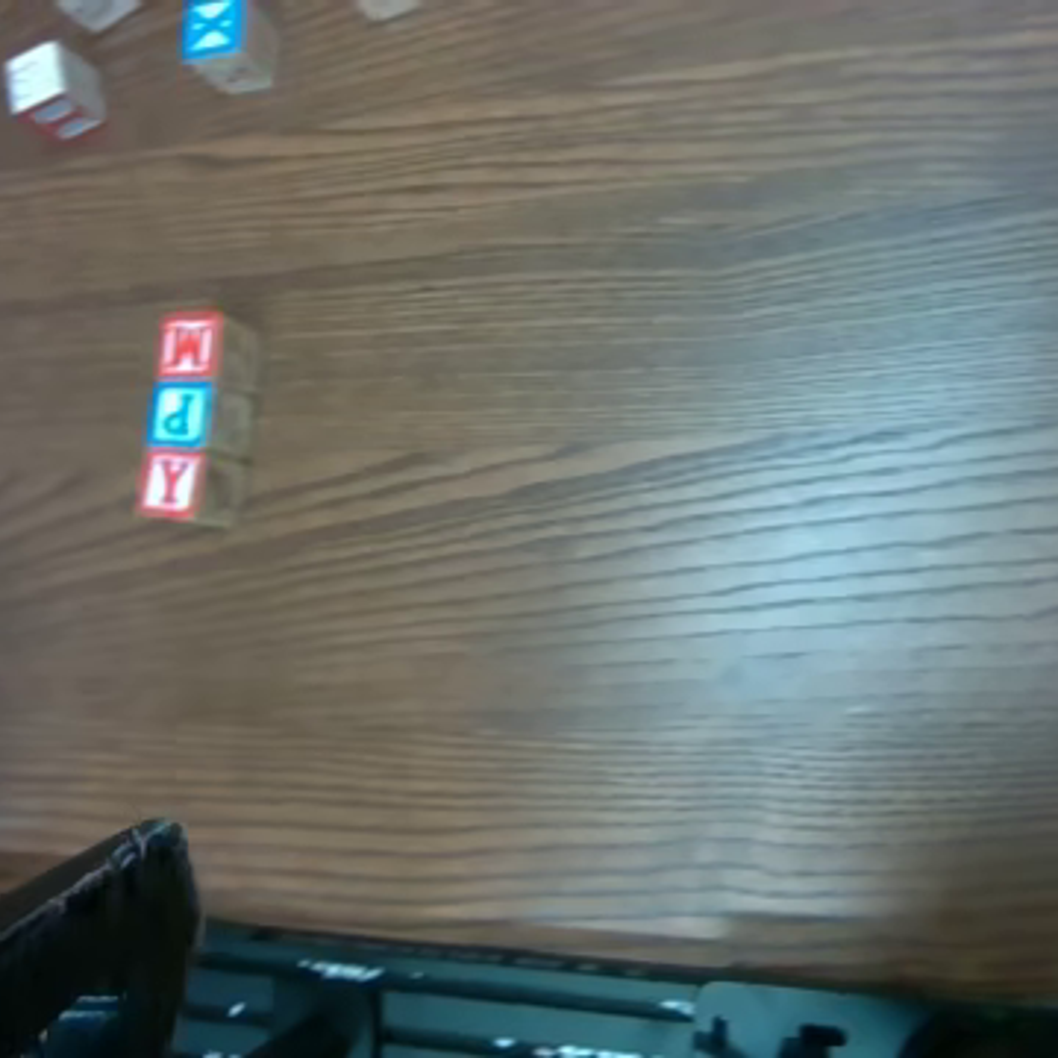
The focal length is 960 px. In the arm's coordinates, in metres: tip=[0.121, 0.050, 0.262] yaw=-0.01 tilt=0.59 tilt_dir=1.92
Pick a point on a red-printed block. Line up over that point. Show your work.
Red-printed block: at (192, 489)
Where the gripper would land: (818, 700)
Error right in the picture ≈ -0.265 m
Error up in the picture ≈ 0.085 m
Picture right, in the arm's axes = (cos(yaw), sin(yaw)) = (cos(-0.01), sin(-0.01)) = (1.000, -0.010)
Picture up, in the arm's axes = (-sin(yaw), cos(yaw)) = (0.010, 1.000)
Move = error right × picture right + error up × picture up = -0.265 × (1.000, -0.010) + 0.085 × (0.010, 1.000) = (-0.264, 0.088) m
New position = tip + move = (0.121, 0.050) + (-0.264, 0.088) = (-0.143, 0.138) m
Length of the move = √((-0.264)² + 0.088²) = 0.278 m
Lined up to begin with (within 0.02 m)? 0.278 ≥ 0.02, so no
